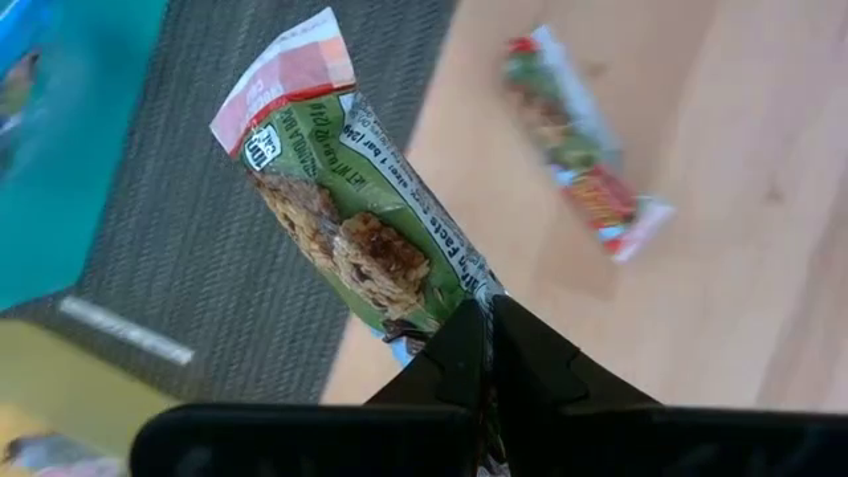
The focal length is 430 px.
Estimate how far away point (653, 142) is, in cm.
26.4
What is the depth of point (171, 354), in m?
0.295
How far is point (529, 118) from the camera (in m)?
0.272
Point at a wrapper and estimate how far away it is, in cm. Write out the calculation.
Pixel: (626, 216)
Edges: (511, 43), (645, 242)
Apparent size = sqrt((645 - 511)**2 + (242 - 43)**2) = 240 px
True size ~ 15.1 cm
Depth = focal length * true size / apparent size = 430 * 15.1 / 240 = 27.1 cm
